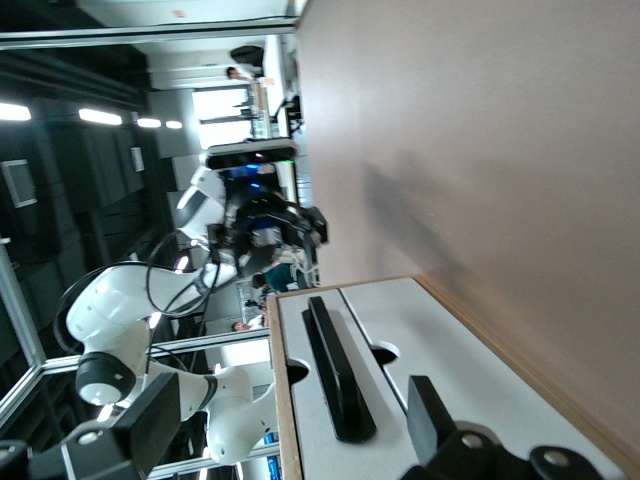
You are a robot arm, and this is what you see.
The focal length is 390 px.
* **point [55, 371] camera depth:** 154.3 centimetres
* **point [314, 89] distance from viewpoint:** 112.5 centimetres
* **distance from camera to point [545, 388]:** 28.6 centimetres
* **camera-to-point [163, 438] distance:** 13.3 centimetres
